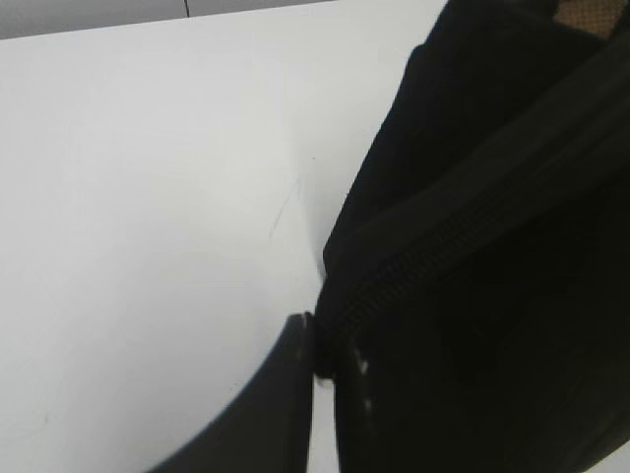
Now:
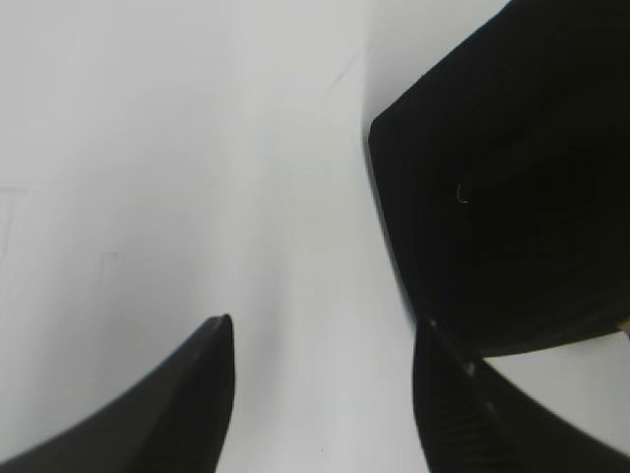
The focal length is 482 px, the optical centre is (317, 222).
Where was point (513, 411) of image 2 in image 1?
on the gripper
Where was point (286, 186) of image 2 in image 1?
[226, 346]
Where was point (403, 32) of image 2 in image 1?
[302, 152]
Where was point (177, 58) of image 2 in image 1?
[80, 255]
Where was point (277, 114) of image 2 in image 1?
[197, 273]
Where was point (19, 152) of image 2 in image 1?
out of view
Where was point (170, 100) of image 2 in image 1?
[79, 299]
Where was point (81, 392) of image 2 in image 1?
out of view
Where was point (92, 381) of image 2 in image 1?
out of view
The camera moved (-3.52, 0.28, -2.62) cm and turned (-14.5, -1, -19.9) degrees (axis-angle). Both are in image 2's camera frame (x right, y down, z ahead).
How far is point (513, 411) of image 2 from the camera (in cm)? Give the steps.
Same point in image 1: it moves with the camera, so can't triangulate
Depth by eye ≈ 7.8 cm
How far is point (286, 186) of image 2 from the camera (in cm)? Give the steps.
Same point in image 1: (226, 346)
Lens distortion: small
Without the rotation = (226, 346) rotated by (14.5, 1, 19.9) degrees = (222, 188)
Disparity in x = 222 - 286 = -64 px
Pixels from centre = 222 - 317 = -95 px
Depth = (focal length · move right - pixels from centre · move ahead) / disparity = (482 · (-3.52) - (-95) · (-2.62)) / (-64) = (-1696.64 - 248.9) / (-64) = -1945.54 / (-64) = 30.4 cm
